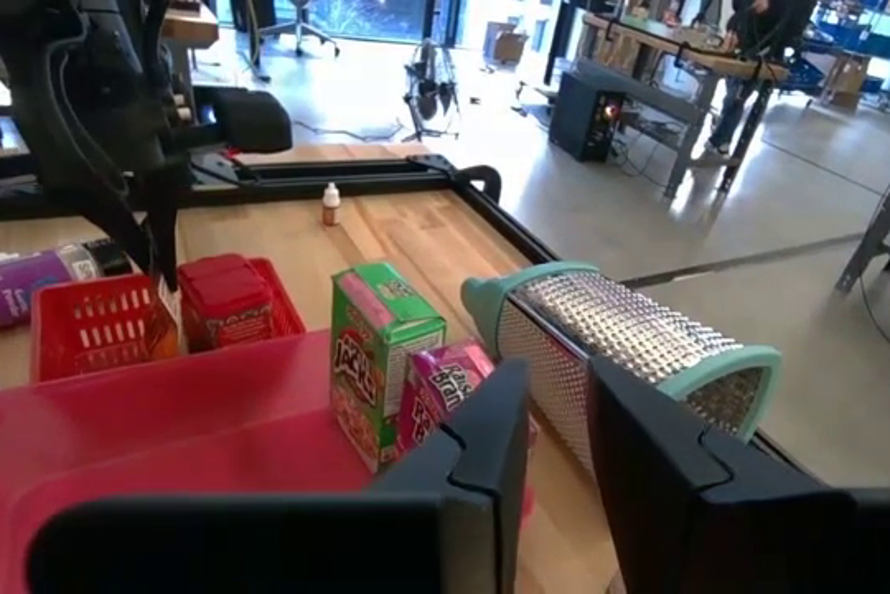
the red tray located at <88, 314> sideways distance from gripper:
left: 32.1 cm
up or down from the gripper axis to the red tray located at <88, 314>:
down
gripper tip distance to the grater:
29.3 cm
